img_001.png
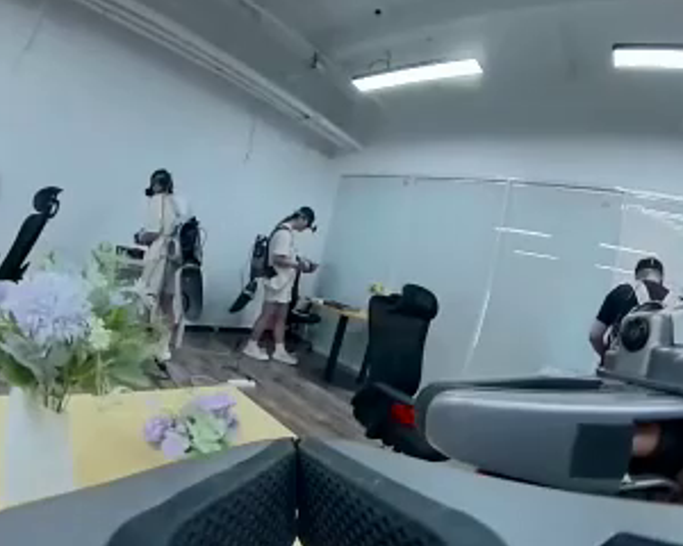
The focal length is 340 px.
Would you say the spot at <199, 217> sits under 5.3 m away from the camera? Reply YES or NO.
YES
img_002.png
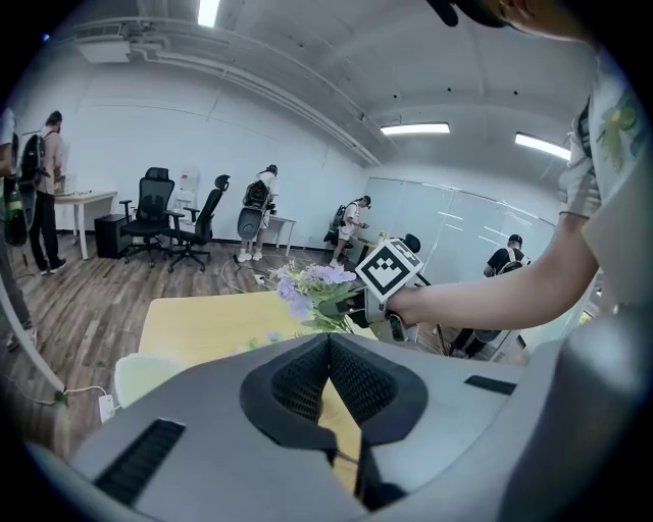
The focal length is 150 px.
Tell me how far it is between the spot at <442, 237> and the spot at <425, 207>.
about 0.84 m
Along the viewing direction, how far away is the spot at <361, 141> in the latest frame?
about 3.72 m
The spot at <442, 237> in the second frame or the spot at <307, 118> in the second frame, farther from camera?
the spot at <442, 237> in the second frame
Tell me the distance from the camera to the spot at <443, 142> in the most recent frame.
about 2.87 m
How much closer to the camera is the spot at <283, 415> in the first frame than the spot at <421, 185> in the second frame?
0.75 m
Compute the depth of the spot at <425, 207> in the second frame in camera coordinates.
about 3.39 m
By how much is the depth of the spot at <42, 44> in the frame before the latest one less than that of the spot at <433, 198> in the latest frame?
1.10 m
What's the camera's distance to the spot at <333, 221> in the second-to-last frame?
about 5.30 m
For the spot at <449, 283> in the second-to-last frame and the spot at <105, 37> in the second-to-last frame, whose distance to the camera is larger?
the spot at <449, 283> in the second-to-last frame
